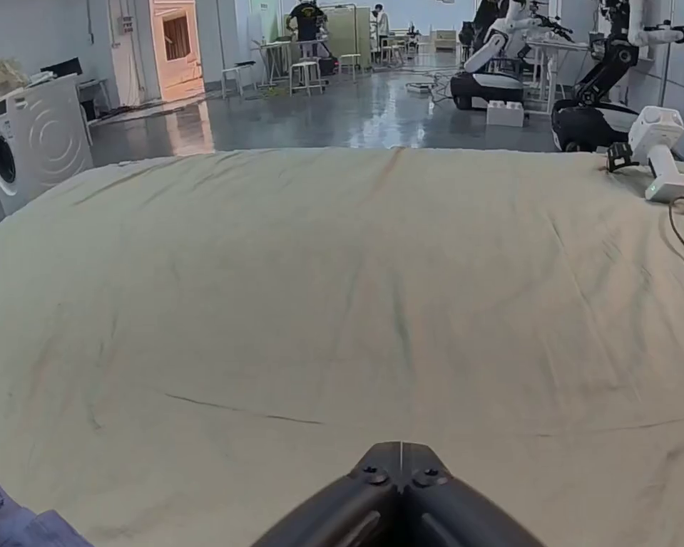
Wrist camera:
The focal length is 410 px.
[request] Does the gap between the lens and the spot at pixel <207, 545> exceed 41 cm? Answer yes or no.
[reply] no
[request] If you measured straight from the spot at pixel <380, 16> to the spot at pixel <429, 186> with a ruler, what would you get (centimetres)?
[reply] 640.7
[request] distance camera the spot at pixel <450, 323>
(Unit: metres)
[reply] 0.394
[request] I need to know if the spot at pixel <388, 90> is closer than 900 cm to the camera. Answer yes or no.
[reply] yes
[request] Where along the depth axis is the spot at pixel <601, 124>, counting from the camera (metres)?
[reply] 1.965
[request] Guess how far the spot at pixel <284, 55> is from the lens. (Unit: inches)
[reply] 232.8
